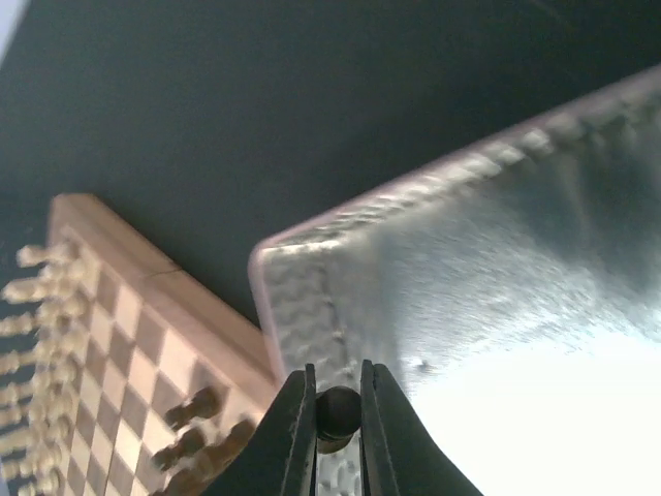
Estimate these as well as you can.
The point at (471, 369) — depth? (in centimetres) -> roughly 16.3 centimetres
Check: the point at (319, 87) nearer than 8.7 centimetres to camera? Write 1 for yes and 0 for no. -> 0
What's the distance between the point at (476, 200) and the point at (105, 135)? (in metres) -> roughly 0.291 metres
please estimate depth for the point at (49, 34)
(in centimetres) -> roughly 36.5 centimetres
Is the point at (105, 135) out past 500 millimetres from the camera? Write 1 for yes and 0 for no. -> 0
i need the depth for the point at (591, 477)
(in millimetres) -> roughly 142 millimetres
